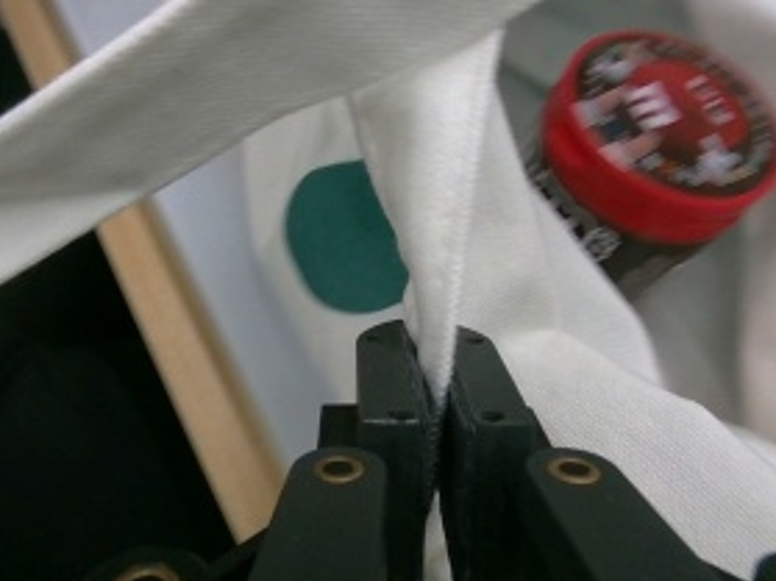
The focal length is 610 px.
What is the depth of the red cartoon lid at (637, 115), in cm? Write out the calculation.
Physical size ≈ 6.1 cm
Opposite edges: (576, 54), (737, 216)
Size in pixels = √((737 - 576)² + (216 - 54)²) = 228 px
Distance from the camera = focal length × physical size / size in pixels = 610 × 6.1 / 228 = 16.3 cm
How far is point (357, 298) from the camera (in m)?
0.183
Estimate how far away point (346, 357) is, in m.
0.187
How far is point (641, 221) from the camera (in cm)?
15.8
